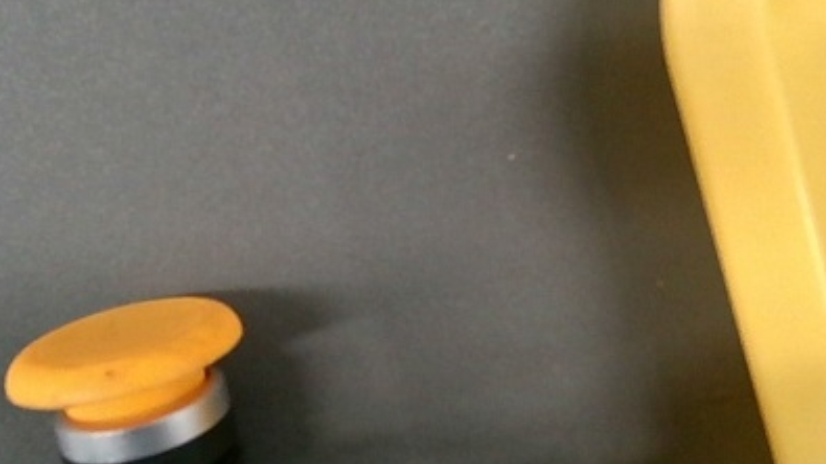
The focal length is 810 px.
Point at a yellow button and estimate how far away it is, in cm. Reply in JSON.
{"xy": [126, 366], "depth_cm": 12.8}
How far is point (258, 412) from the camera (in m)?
0.159
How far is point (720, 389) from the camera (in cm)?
15.5
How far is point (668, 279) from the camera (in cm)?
15.1
